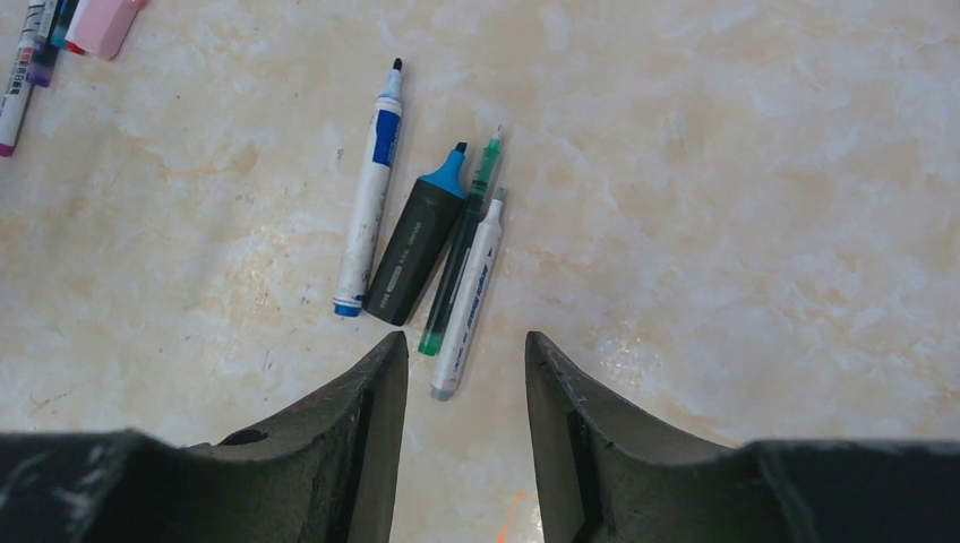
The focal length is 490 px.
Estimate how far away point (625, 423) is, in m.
0.081
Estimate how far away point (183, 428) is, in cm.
27.6
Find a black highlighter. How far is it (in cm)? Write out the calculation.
Location: (435, 203)
Edges: (381, 318), (463, 143)
Span in pixels = √((463 − 381)² + (318 − 143)²) = 193 px
Real span ≈ 9.9 cm
Depth = focal length × real span ÷ span in pixels = 490 × 9.9 ÷ 193 = 25.1 cm
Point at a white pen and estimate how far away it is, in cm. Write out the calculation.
Location: (478, 268)
Edges: (439, 400), (503, 187)
Span in pixels = √((503 − 439)² + (400 − 187)²) = 222 px
Real span ≈ 11.3 cm
Depth = focal length × real span ÷ span in pixels = 490 × 11.3 ÷ 222 = 24.9 cm
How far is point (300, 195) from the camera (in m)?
0.273
